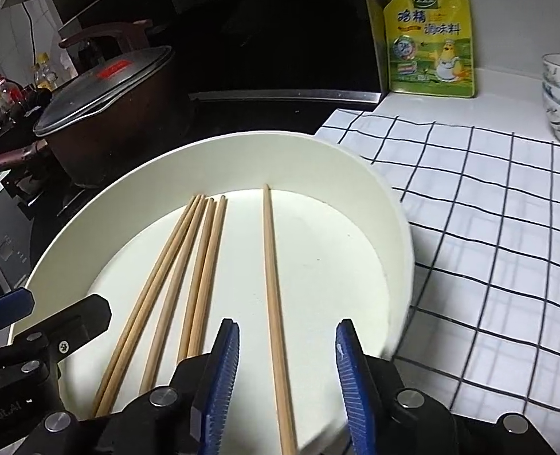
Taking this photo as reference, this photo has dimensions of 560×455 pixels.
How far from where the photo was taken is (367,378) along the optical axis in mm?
84

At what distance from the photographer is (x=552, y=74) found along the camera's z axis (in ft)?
0.878

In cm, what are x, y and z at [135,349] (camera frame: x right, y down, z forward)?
(-10.8, 8.9, 23.5)

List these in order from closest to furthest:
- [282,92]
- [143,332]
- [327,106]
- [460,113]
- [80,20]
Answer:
[143,332] < [460,113] < [327,106] < [282,92] < [80,20]

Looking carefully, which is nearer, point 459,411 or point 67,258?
point 459,411

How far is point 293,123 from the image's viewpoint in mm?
478

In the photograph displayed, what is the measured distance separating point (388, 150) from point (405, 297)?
25.1 centimetres

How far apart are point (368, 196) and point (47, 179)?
68.4 cm

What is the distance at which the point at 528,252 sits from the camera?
231mm

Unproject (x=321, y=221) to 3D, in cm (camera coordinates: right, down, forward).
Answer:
(3.3, -0.5, 27.9)

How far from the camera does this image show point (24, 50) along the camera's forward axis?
0.977m

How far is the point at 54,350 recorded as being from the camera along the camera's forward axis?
11.2 cm

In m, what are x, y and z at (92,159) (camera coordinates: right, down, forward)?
(-0.200, -0.075, 0.335)

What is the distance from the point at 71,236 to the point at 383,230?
0.864 ft

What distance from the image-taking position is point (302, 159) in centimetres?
28.3

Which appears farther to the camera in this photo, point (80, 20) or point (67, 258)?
point (80, 20)

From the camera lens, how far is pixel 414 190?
312mm

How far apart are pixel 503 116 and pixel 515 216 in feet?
0.647

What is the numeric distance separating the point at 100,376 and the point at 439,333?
0.246 metres

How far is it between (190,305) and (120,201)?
0.137 m

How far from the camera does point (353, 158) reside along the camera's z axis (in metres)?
0.234

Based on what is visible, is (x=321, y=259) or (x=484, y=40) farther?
(x=484, y=40)

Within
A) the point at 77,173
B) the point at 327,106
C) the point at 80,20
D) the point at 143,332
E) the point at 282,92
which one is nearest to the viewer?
the point at 143,332
